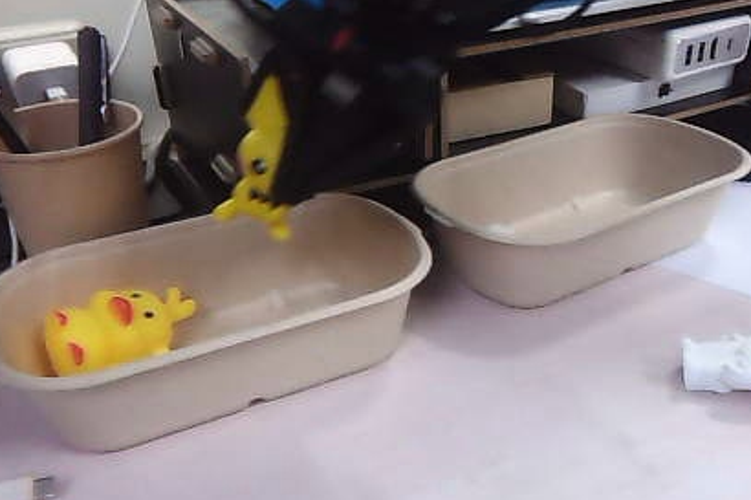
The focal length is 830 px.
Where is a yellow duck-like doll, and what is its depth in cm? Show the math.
Pixel: (127, 325)
Endpoints: (47, 344), (195, 305)
Apparent span = √((195 - 47)² + (344 - 305)²) = 153 px
Physical span ≈ 6.5 cm
Distance = focal length · physical span / apparent span = 830 · 6.5 / 153 = 35.3 cm
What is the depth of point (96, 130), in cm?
40.6
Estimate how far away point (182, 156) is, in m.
0.533
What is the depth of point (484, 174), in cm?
46.6
